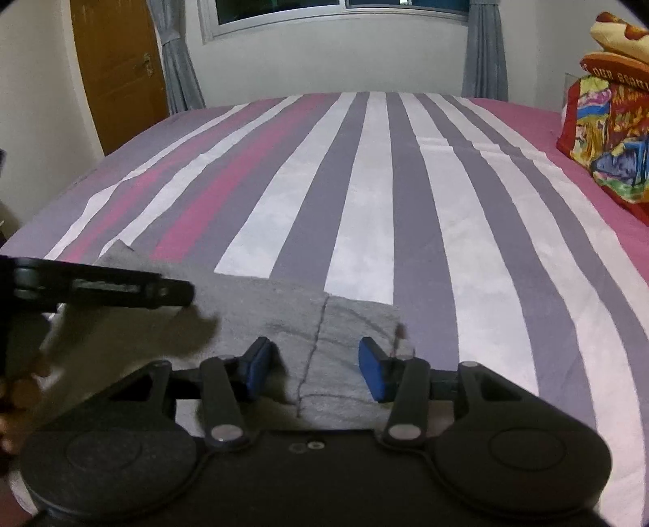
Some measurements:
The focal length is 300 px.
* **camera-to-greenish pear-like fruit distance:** Not in the image
* **deeper of the brown door and the spot at (x=375, y=208):** The brown door
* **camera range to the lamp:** Not in this picture
